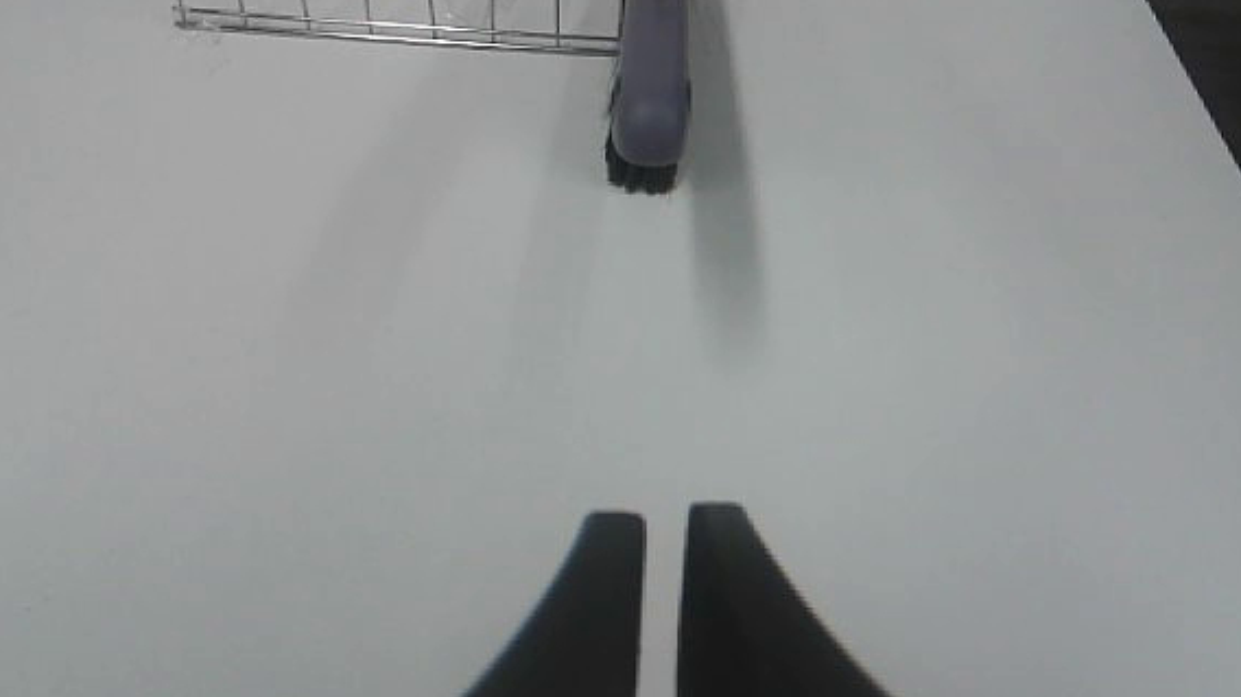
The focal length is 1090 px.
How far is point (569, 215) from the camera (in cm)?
54.1
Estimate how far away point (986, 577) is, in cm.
40.6
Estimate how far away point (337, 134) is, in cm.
58.1
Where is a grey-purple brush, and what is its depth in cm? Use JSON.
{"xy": [654, 12], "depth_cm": 46.5}
